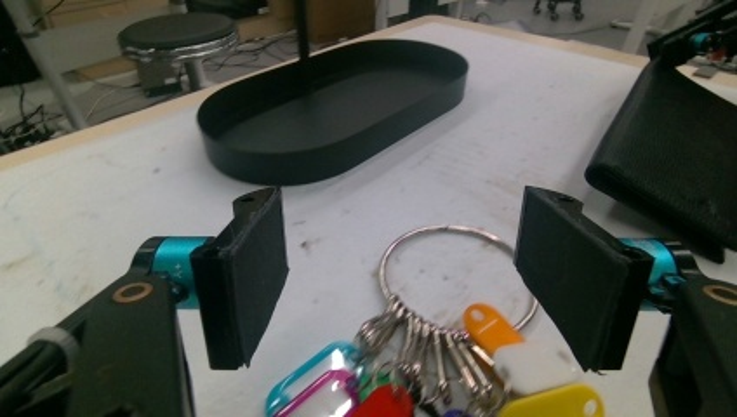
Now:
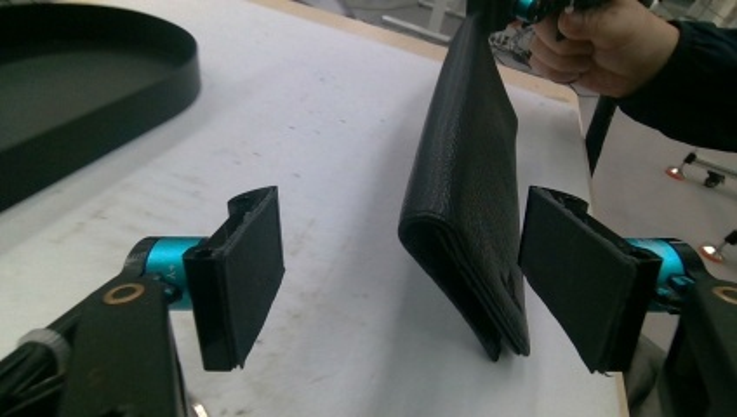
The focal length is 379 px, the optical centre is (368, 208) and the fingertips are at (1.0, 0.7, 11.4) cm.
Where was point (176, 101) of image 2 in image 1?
[452, 101]
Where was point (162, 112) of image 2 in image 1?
[448, 106]
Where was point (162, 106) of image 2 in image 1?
[443, 104]
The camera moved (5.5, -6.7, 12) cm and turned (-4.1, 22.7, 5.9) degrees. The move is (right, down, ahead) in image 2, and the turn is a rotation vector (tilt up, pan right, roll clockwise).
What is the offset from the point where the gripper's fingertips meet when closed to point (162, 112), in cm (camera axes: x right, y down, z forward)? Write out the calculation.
Match in image 1: (448, 106)
Lens distortion: small
With the camera's turn undone = (448, 106) rotated by (4.1, -22.7, -5.9) degrees = (283, 76)
Parallax in x = 283 - 162 = 121 px
Pixels from centre = 283 - 368 = -85 px
Depth = (focal length × move right - pixels from centre × move ahead) / parallax = (379 × 5.5 - (-85) × 12) / 121 = (2084.5 - (-1020)) / 121 = 3104.5 / 121 = 25.7 cm
Right of the camera ≈ -14.2 cm
Down from the camera ≈ -6.6 cm
From the fingertips = (right, down, depth) - fingertips = (-14.2, -6.6, 25.7) - (1.0, 0.7, 11.4) = (-15.2, -7.3, 14.3) cm
If I closed now, would that point be between the fingertips? no
